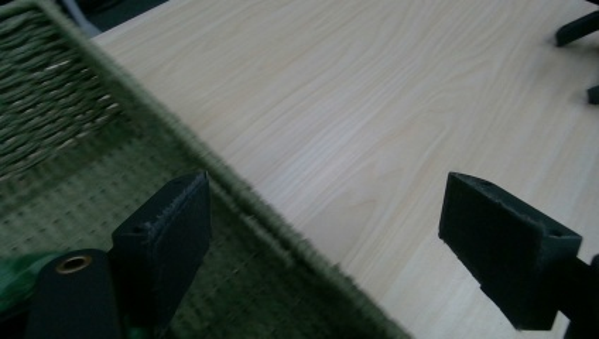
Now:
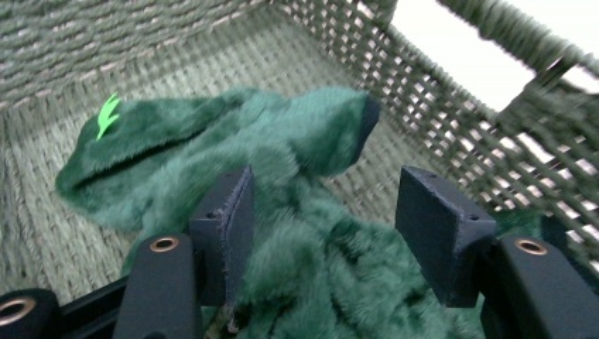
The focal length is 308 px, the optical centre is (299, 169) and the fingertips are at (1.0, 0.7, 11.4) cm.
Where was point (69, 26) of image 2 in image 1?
out of view
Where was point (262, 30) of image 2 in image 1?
[111, 148]
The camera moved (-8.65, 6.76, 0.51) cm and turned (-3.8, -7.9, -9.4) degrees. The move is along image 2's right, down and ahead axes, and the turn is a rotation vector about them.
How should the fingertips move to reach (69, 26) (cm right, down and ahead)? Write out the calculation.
In image 1: out of view, so can't triangulate
Depth: about 22.1 cm
Right of the camera: about -16.7 cm
Down from the camera: about -10.4 cm
From the fingertips = (right, down, depth) - fingertips = (-16.7, -10.4, 22.1) - (1.0, 0.7, 11.4) = (-17.7, -11.1, 10.7) cm
Would the fingertips close on that exact spot? no
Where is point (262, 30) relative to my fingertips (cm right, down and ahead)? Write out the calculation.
In image 1: (111, 148)
Lens distortion: small
Corrected for the turn = (111, 148) rotated by (3.8, 7.9, 9.4) degrees = (171, 104)
Shift in x = 171 - 262 = -91 px
Pixels from centre = 171 - 299 = -128 px
Depth = (focal length * move right - pixels from centre * move ahead) / shift = (308 * (-8.65) - (-128) * 0.51) / (-91) = (-2664.2 - (-65.28)) / (-91) = -2598.92 / (-91) = 28.6 cm
Right of the camera: about -3.5 cm
Down from the camera: about -13.0 cm
From the fingertips = (right, down, depth) - fingertips = (-3.5, -13.0, 28.6) - (1.0, 0.7, 11.4) = (-4.5, -13.7, 17.2) cm
Would the fingertips close on that exact spot? no
